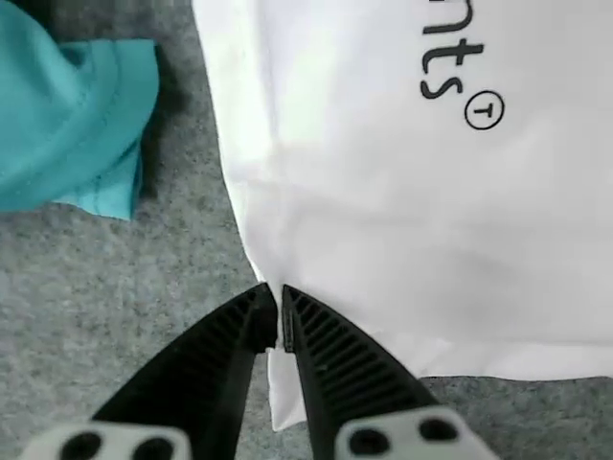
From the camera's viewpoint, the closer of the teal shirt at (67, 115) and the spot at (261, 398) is the teal shirt at (67, 115).
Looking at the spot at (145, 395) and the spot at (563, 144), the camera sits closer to the spot at (145, 395).
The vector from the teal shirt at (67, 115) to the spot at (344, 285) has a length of 9.9 cm.
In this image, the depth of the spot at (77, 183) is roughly 13.4 cm.
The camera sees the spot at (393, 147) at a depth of 13.8 cm.
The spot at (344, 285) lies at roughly 15.2 cm from the camera.
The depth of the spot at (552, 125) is 13.4 cm.
